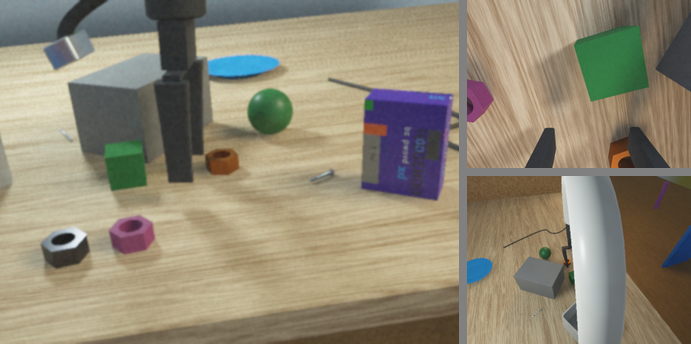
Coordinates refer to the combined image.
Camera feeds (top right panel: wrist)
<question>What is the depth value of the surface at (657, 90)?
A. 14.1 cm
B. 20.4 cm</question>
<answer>A.</answer>
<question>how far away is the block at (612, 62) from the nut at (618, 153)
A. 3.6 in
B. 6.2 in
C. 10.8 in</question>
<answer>A.</answer>
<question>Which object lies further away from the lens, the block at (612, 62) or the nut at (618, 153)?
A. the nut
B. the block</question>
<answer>A.</answer>
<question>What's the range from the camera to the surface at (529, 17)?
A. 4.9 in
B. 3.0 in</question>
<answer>A.</answer>
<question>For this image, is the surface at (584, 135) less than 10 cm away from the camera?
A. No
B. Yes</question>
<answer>A.</answer>
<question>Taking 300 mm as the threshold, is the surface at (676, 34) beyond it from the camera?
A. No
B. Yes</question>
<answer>A.</answer>
